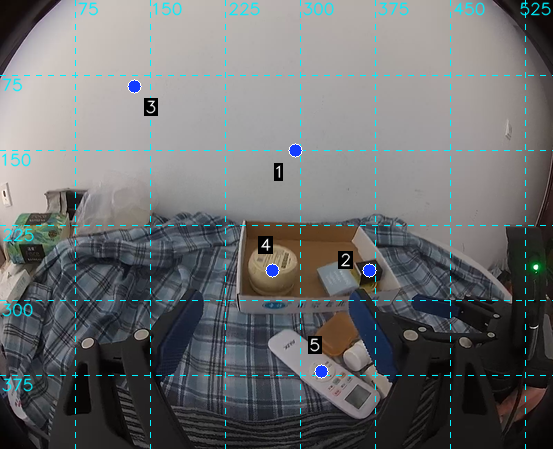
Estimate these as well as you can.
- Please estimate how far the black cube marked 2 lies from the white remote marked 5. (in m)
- 0.180m
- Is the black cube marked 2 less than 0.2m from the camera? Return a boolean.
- false
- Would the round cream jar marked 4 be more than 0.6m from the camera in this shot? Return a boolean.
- false
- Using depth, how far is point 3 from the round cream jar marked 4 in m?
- 0.441m
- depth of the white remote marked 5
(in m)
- 0.186m
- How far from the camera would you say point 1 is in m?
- 0.417m
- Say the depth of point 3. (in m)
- 0.277m
